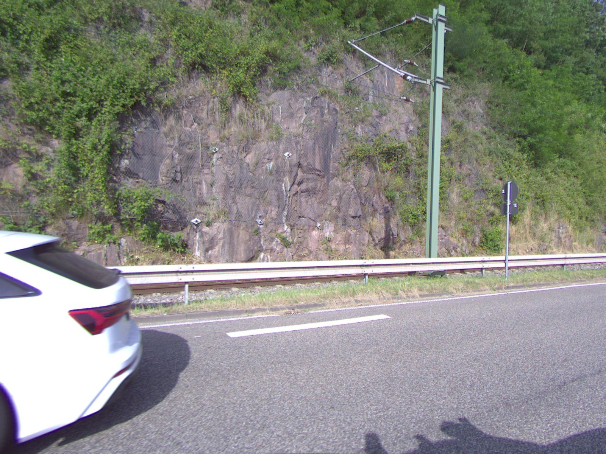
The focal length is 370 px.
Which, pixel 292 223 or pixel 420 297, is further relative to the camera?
pixel 292 223

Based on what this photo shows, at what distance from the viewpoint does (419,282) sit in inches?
343

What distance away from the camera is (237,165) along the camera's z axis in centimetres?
1471

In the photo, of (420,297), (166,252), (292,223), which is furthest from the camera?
(292,223)

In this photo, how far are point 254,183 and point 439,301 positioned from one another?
947 centimetres

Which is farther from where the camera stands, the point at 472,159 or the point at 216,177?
the point at 472,159

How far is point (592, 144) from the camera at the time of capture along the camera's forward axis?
34.8 m

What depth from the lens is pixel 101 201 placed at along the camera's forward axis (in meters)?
12.2

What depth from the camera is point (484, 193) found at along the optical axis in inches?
909

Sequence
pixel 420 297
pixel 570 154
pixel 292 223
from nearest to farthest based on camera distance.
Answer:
pixel 420 297, pixel 292 223, pixel 570 154

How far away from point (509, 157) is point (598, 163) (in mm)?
11466

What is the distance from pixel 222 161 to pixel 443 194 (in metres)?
12.3

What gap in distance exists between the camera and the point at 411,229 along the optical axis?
62.8 feet

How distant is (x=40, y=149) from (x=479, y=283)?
13.7m

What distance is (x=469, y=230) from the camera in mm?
21883

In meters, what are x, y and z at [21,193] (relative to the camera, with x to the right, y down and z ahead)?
(-8.79, -1.02, 12.00)

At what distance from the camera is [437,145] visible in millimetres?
10571

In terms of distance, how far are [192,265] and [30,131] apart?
40.9ft

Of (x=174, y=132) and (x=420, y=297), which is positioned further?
(x=174, y=132)

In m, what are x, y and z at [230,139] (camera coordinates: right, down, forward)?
(-2.85, -3.32, 14.93)

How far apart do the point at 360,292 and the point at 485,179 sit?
1950 centimetres

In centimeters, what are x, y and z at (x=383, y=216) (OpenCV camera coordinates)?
(395, -47, 1813)

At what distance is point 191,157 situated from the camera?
46.7 feet
